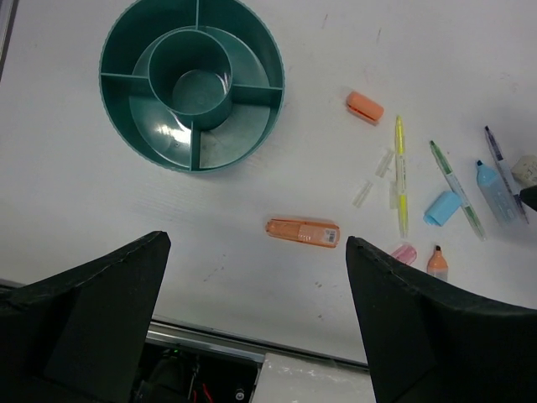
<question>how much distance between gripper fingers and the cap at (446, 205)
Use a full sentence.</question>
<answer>The gap between the jaw tips and the cap at (446, 205) is about 322 mm.</answer>
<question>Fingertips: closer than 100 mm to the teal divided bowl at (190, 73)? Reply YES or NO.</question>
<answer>NO</answer>
